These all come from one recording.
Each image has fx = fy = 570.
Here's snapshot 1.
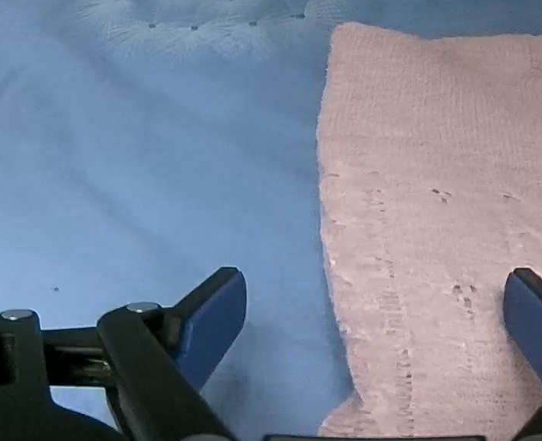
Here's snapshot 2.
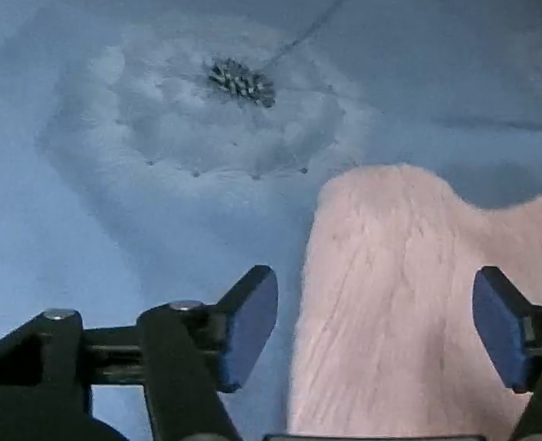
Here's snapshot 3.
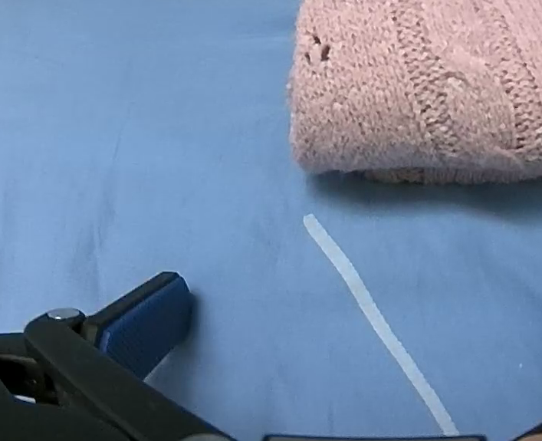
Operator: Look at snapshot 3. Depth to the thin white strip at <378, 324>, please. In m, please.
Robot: Looks like 0.147 m.
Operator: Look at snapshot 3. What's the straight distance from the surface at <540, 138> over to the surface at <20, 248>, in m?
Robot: Straight line: 0.164 m.
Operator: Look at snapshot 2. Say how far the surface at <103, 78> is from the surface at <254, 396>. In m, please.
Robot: 0.213 m
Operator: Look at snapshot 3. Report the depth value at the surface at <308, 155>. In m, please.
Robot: The depth is 0.160 m.
